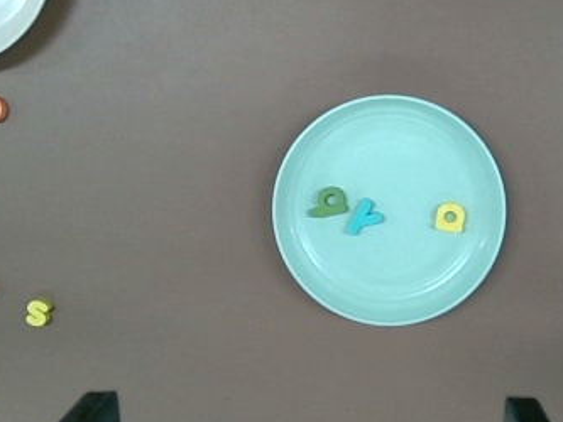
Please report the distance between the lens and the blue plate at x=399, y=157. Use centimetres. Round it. 57 cm
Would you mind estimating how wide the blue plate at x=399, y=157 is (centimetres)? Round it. 20 cm
